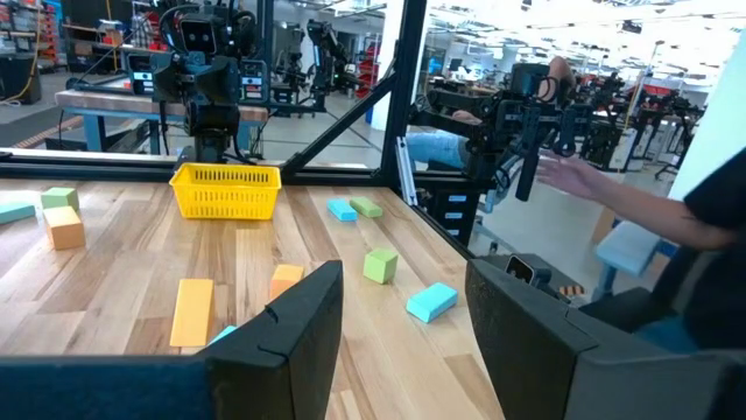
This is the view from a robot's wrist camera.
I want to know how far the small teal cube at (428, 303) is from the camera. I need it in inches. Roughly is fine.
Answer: About 16 inches
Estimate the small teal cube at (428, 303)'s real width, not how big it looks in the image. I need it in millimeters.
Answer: About 31 millimeters
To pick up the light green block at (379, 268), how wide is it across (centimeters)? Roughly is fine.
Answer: About 4 centimeters
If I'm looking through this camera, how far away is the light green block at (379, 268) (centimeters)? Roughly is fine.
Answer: About 46 centimeters
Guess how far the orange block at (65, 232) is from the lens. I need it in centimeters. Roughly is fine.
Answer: About 43 centimeters
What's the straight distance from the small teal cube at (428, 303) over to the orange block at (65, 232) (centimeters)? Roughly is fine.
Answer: About 42 centimeters
